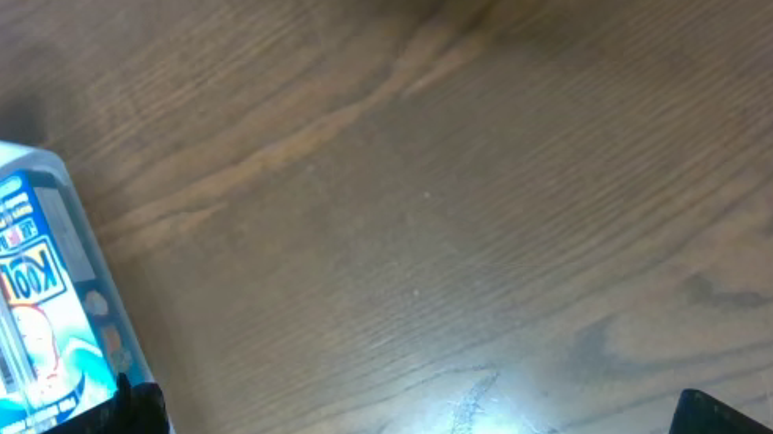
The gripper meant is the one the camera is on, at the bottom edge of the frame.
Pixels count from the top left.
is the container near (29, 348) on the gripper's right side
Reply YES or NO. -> NO
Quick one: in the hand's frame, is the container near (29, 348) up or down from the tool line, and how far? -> down: 13.5 centimeters
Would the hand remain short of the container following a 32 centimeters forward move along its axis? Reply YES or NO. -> NO
